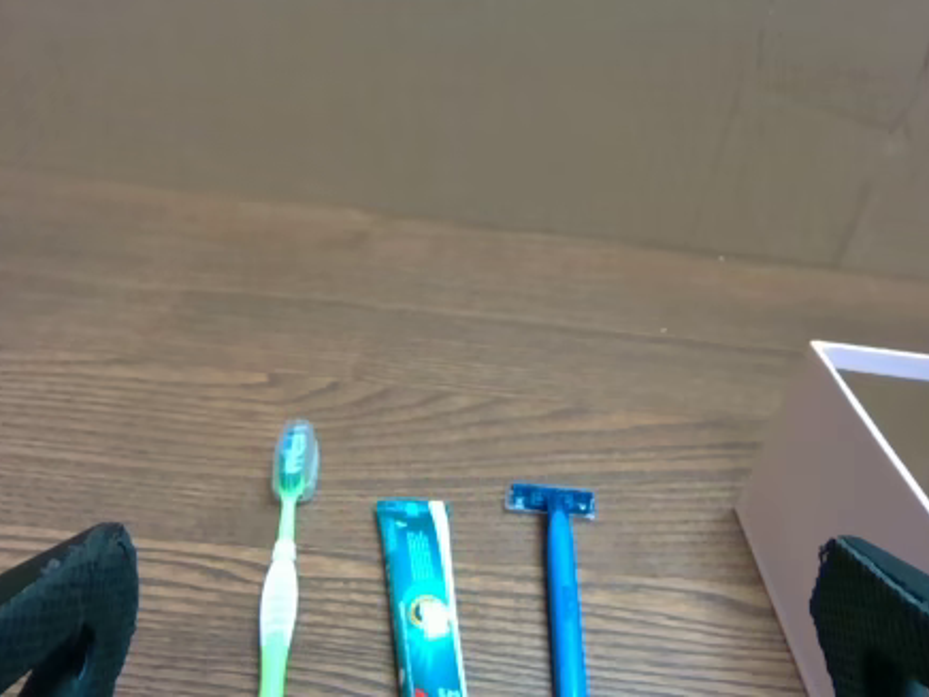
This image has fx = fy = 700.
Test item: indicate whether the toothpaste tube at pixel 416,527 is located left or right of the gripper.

Left

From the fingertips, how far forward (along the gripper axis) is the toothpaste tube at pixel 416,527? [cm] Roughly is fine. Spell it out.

Sixteen centimetres

